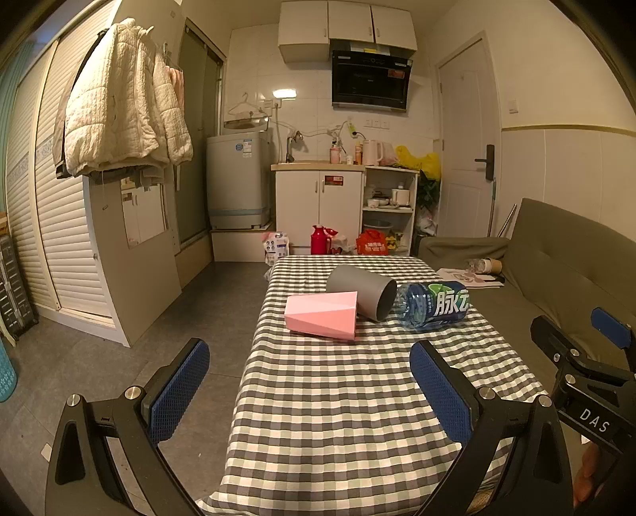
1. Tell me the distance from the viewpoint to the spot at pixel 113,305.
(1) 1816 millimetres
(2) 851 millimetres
(2)
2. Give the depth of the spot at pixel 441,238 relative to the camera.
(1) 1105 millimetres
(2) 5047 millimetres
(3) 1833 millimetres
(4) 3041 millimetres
(1)
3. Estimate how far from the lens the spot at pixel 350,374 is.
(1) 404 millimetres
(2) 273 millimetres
(2)
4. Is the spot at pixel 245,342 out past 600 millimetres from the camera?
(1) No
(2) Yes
(2)
